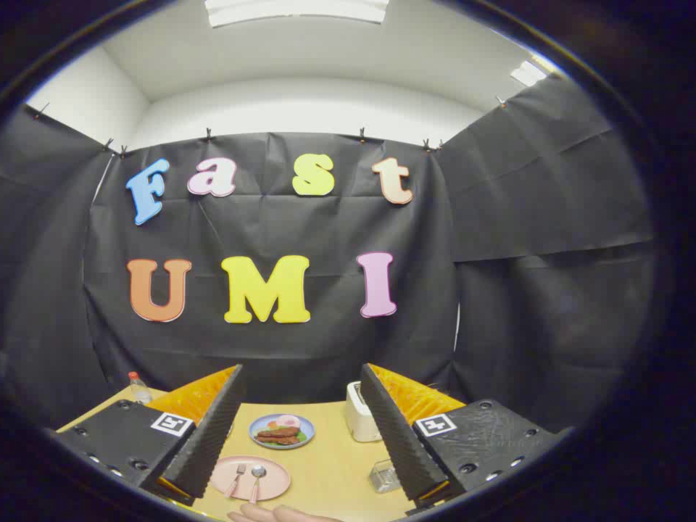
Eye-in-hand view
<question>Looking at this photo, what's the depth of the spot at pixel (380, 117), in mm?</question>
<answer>1170mm</answer>
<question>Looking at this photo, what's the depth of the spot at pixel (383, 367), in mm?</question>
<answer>975mm</answer>
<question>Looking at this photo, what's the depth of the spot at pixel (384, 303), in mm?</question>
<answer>996mm</answer>
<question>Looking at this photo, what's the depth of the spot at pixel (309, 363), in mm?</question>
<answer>878mm</answer>
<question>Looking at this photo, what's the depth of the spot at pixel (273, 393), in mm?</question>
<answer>809mm</answer>
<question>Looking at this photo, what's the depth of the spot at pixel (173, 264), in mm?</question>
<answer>778mm</answer>
